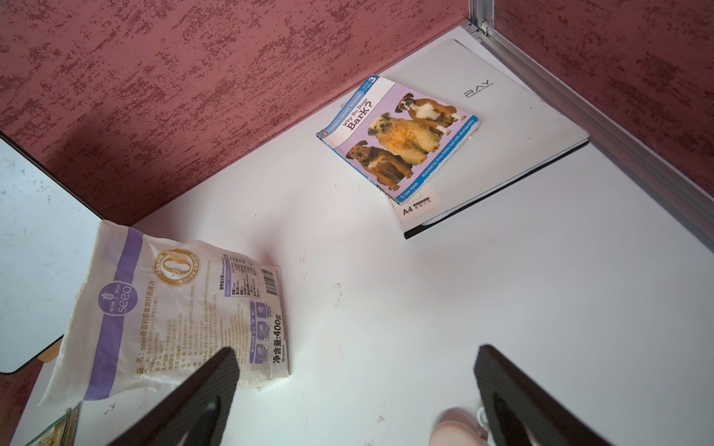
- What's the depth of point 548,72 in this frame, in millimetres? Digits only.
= 410
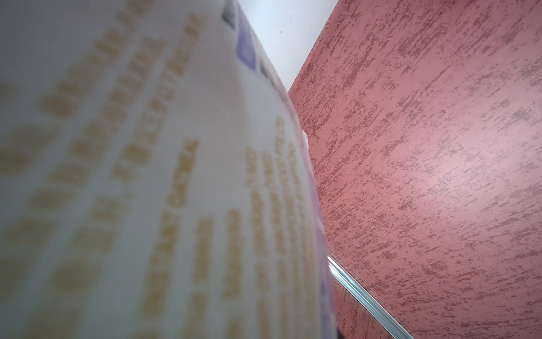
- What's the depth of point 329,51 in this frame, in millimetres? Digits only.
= 520
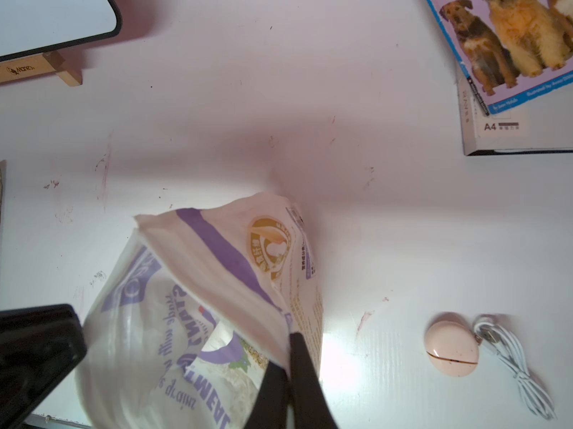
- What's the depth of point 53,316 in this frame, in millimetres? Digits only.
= 86
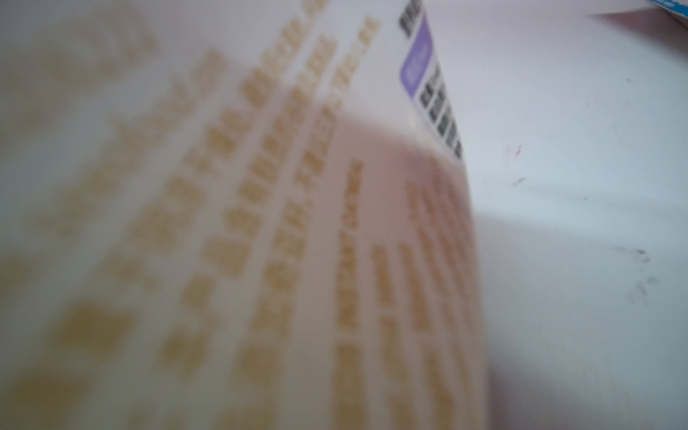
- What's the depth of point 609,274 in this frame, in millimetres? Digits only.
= 110
